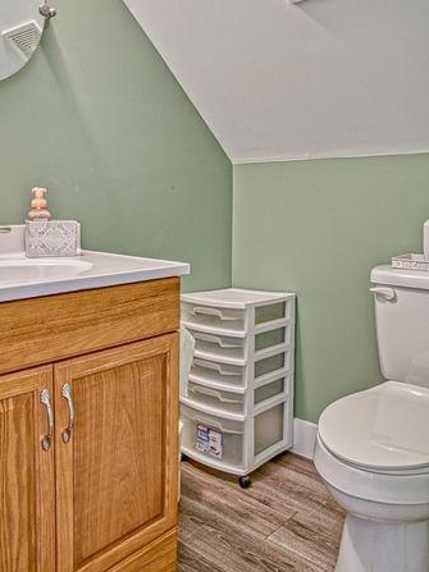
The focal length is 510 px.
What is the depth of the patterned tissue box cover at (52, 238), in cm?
157.2
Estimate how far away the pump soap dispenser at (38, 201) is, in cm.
157.8
